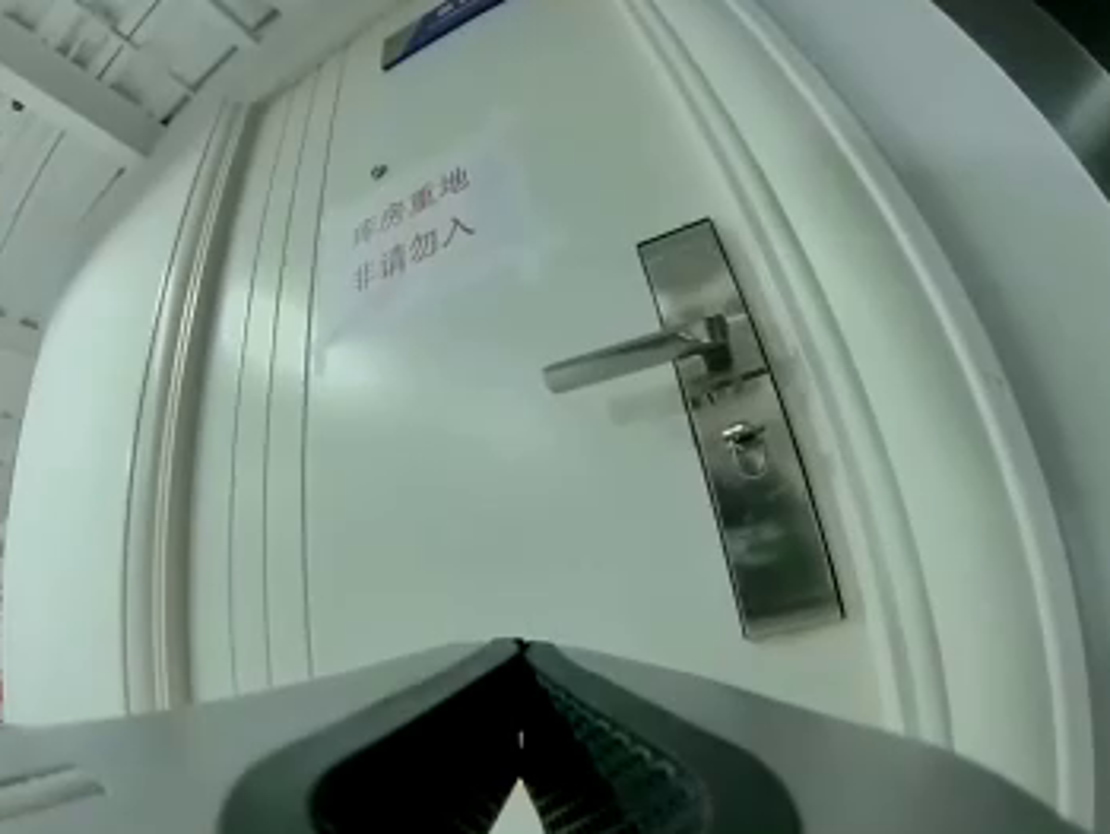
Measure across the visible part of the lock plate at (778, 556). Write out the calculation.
Real size ≈ 7.0 cm
Opposite edges: (694, 441), (786, 416)
Apparent size = √((786 - 694)² + (441 - 416)²) = 95 px
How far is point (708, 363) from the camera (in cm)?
35.4
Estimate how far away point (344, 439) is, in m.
0.53
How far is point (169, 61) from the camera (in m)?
1.22
